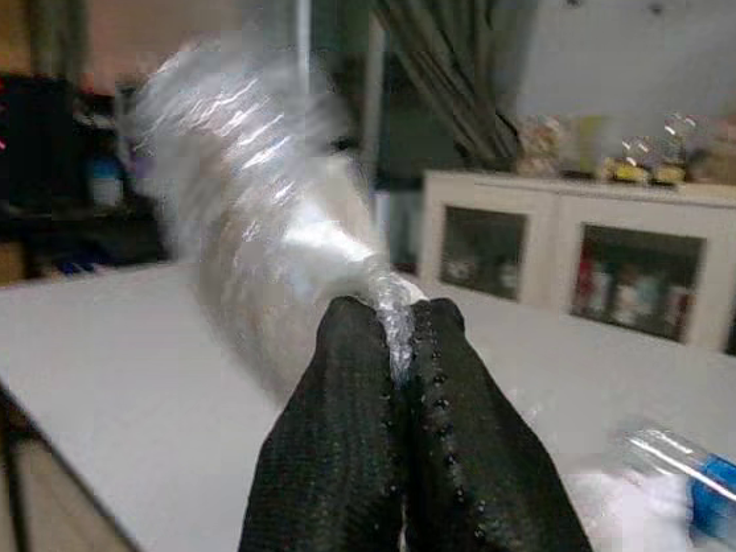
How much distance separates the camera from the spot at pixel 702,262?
41.3 inches
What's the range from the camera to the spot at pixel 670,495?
14.1 inches
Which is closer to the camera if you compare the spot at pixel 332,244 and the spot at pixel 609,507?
the spot at pixel 332,244
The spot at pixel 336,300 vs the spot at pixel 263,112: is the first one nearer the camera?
yes
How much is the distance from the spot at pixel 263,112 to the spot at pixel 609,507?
13.6 inches
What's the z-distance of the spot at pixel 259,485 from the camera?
2.4 inches
